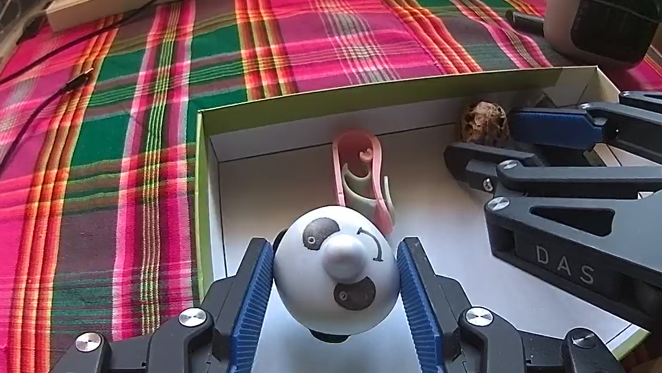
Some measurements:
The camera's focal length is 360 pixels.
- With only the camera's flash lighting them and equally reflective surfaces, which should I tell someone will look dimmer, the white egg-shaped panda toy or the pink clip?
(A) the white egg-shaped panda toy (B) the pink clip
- (B)
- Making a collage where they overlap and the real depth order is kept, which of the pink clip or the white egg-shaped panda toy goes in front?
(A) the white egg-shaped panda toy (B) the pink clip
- (A)
